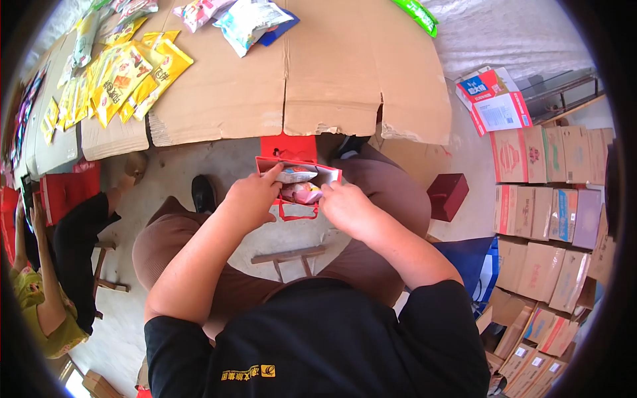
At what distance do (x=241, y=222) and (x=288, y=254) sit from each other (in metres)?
0.577

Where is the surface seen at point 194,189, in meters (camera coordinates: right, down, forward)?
(-0.455, -0.006, 0.718)

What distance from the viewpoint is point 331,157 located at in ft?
2.691

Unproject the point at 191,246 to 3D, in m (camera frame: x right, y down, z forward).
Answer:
(-0.182, 0.085, 0.268)

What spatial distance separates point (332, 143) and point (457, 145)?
968 mm

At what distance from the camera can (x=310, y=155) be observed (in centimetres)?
69.8

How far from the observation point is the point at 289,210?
84.2cm

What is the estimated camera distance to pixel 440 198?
2.802 feet

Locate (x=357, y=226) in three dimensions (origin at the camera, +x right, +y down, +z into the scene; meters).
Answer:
(0.081, 0.061, 0.343)

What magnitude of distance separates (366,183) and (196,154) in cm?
65.2

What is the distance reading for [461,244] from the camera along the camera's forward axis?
489 millimetres

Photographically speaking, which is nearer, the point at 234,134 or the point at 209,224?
the point at 209,224

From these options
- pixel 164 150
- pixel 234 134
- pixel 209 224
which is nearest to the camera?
pixel 209 224

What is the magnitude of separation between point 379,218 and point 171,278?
0.355m

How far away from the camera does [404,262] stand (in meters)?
0.314

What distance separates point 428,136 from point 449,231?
3.084 feet

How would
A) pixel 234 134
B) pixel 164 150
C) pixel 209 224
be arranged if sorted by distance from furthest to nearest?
1. pixel 164 150
2. pixel 234 134
3. pixel 209 224

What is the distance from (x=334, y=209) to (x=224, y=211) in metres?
0.191

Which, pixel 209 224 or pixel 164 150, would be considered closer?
pixel 209 224

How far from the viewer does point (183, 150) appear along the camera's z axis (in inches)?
28.09

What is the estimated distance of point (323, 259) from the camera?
0.877 meters

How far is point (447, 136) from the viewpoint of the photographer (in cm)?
51.5
